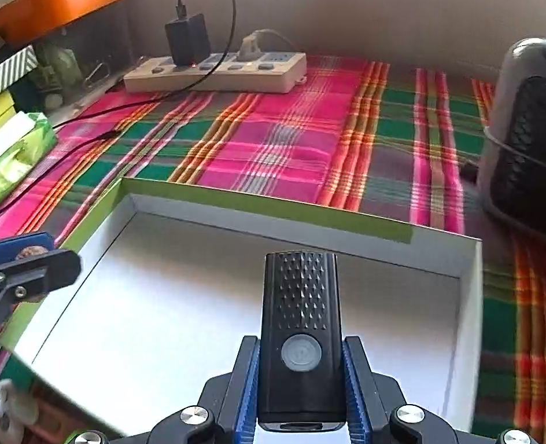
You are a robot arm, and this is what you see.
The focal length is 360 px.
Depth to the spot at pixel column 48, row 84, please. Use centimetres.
49.3 cm
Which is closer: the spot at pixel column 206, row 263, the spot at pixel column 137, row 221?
the spot at pixel column 206, row 263
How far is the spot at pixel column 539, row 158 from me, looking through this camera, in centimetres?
16.6 cm
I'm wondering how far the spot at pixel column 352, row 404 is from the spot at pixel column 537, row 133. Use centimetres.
18.3 cm
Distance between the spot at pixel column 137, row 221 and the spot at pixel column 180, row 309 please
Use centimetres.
9.2 cm
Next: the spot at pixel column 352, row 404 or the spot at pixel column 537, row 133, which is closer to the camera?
the spot at pixel column 352, row 404
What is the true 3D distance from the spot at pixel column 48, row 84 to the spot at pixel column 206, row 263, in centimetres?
51.7 cm
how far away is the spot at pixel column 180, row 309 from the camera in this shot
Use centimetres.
19.9 cm
